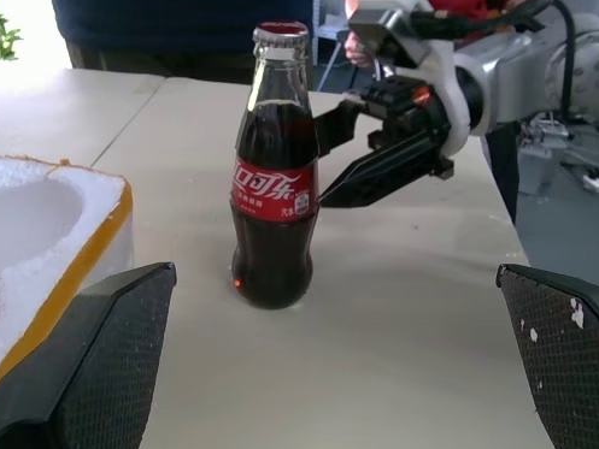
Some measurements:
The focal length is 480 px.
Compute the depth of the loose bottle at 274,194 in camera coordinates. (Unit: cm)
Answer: 27.9 centimeters.
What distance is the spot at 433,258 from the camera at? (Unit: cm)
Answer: 38.5 centimeters.
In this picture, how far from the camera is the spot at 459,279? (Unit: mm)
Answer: 365 millimeters.
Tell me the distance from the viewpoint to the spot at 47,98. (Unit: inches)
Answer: 24.0 inches.
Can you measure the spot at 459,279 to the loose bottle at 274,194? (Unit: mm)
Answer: 174 millimeters.
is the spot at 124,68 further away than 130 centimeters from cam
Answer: No.
